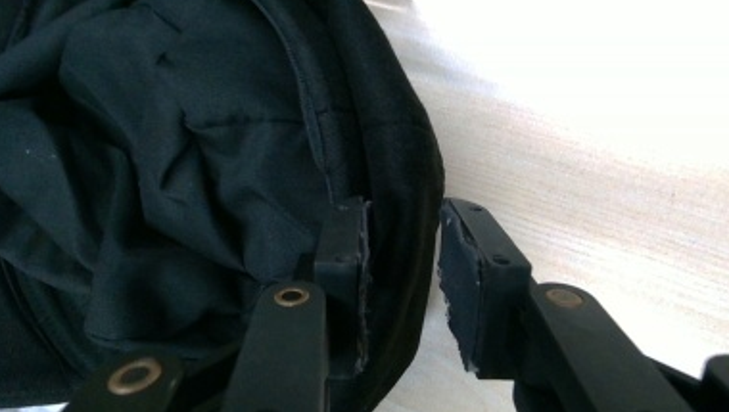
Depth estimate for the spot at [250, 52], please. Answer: Around 13.6 cm.
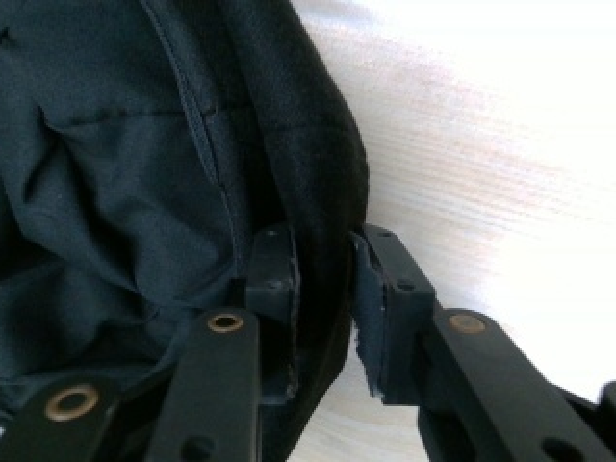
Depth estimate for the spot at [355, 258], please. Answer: Around 10.1 cm.
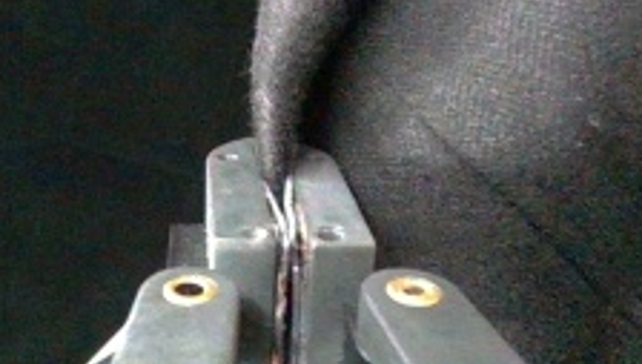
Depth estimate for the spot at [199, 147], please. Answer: Around 125.4 cm.
